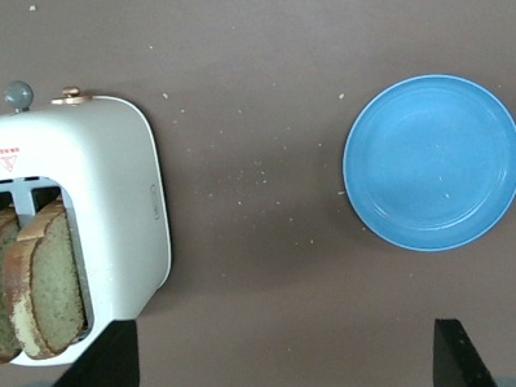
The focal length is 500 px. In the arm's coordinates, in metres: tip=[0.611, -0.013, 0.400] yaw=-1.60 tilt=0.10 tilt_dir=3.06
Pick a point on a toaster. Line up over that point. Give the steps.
Toaster: pixel (80, 148)
Where the gripper would land: (312, 127)
Gap right in the picture ≈ -0.186 m
Gap up in the picture ≈ 0.013 m (measured in the arm's xy plane; from this camera angle, the point appears below the landing spot)
Picture right, in the arm's axes = (cos(yaw), sin(yaw)) = (cos(-1.60), sin(-1.60)) = (-0.029, -1.000)
Picture up, in the arm's axes = (-sin(yaw), cos(yaw)) = (1.000, -0.029)
Move = gap right · picture right + gap up · picture up = -0.186 · (-0.029, -1.000) + 0.013 · (1.000, -0.029) = (0.018, 0.186) m
New position = tip + move = (0.611, -0.013) + (0.018, 0.186) = (0.629, 0.173) m
Length of the move = √(0.018² + 0.186²) = 0.187 m
Lined up before the move (within 0.02 m)? 0.187 ≥ 0.02, so no
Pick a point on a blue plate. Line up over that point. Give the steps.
Blue plate: pixel (435, 146)
Where the gripper would land: (312, 127)
Gap right in the picture ≈ 0.138 m
Gap up in the picture ≈ -0.025 m
Picture right, in the arm's axes = (cos(yaw), sin(yaw)) = (cos(-1.60), sin(-1.60)) = (-0.029, -1.000)
Picture up, in the arm's axes = (-sin(yaw), cos(yaw)) = (1.000, -0.029)
Move = gap right · picture right + gap up · picture up = 0.138 · (-0.029, -1.000) + (-0.025) · (1.000, -0.029) = (-0.029, -0.137) m
New position = tip + move = (0.611, -0.013) + (-0.029, -0.137) = (0.582, -0.150) m
Length of the move = √((-0.029)² + (-0.137)²) = 0.140 m
Lined up before the move (within 0.02 m)? 0.140 ≥ 0.02, so no
